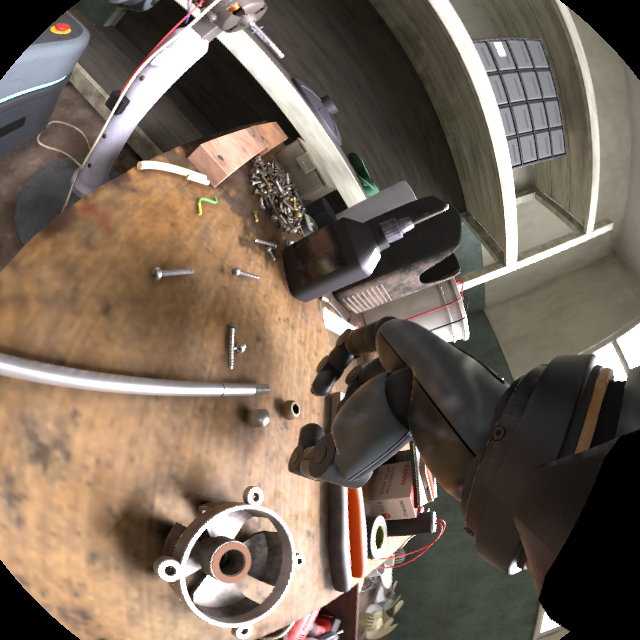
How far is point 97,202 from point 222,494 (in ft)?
0.580

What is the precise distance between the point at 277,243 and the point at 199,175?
0.382ft

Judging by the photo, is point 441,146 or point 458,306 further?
point 441,146

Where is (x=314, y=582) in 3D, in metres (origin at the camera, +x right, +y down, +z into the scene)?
(-0.004, 0.211, 0.110)

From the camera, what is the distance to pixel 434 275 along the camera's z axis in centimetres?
35.2

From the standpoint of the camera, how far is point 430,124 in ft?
2.151

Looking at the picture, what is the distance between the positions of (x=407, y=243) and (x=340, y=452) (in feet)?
0.963

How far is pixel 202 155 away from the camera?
0.156m

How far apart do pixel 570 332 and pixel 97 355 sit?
1.972 meters

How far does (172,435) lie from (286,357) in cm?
12.0

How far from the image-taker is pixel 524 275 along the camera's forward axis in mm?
1214

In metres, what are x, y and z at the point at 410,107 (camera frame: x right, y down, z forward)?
(0.343, -0.805, 0.614)

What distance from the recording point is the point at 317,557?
0.128 meters

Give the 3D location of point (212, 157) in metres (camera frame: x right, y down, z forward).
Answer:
(-0.092, -0.139, 0.159)

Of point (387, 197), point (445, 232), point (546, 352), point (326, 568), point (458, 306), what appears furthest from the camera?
point (546, 352)

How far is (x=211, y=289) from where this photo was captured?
0.151 meters

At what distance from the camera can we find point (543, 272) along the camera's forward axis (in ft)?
3.834

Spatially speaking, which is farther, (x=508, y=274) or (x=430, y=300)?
(x=508, y=274)

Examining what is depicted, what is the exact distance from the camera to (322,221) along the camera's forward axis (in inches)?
14.69

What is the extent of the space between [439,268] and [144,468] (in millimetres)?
417

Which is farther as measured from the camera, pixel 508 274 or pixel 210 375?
pixel 508 274

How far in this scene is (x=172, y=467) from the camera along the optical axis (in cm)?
8.5

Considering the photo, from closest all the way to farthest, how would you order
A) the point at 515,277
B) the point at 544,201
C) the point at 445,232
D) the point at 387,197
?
the point at 445,232 → the point at 387,197 → the point at 544,201 → the point at 515,277
